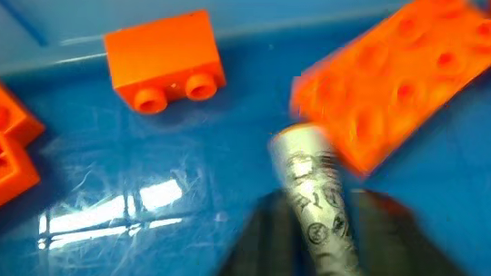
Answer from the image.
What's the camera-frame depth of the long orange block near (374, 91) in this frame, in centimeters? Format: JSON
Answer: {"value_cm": 10.3}
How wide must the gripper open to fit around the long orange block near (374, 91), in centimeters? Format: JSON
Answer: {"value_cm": 3.0}
